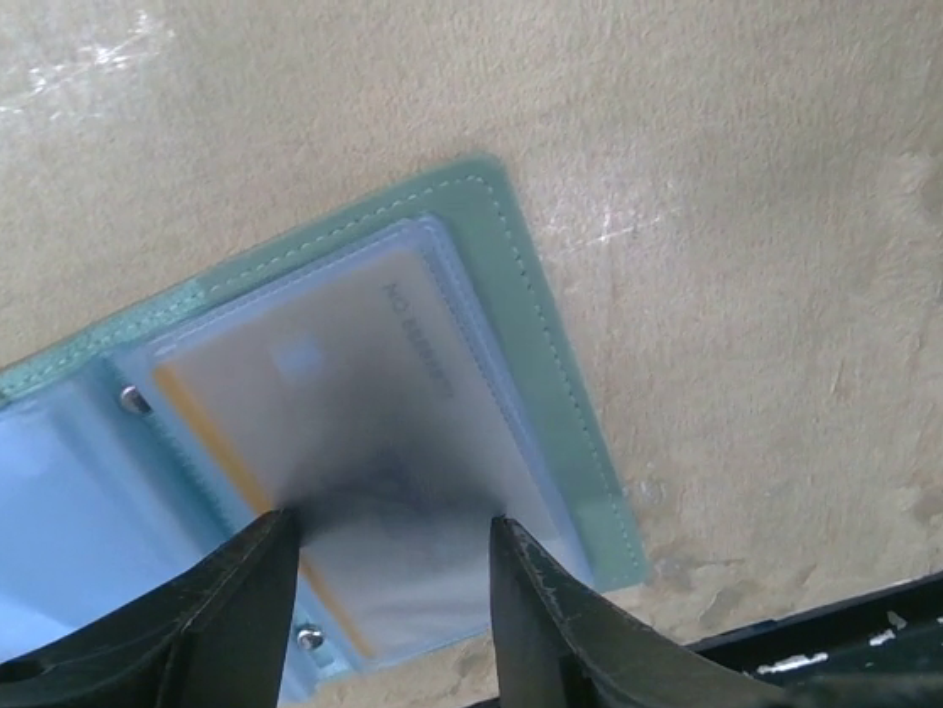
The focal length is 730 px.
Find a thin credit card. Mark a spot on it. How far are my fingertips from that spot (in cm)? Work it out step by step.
Where the fingertips would meet: pixel (391, 531), depth ~ 14.8 cm
Thin credit card: pixel (332, 396), depth ~ 14.4 cm
Ahead = object depth - fingertip depth = 14.4 - 14.8 = -0.4 cm
Right of the fingertips ~ -1.1 cm
Down from the fingertips ~ -2.7 cm
Distance = sqrt(ahead**2 + right**2 + down**2) = sqrt((-0.4)**2 + (-1.1)**2 + (-2.7)**2) = 2.9 cm
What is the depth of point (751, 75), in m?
0.123
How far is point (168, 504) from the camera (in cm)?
15.2
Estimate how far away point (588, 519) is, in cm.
16.7
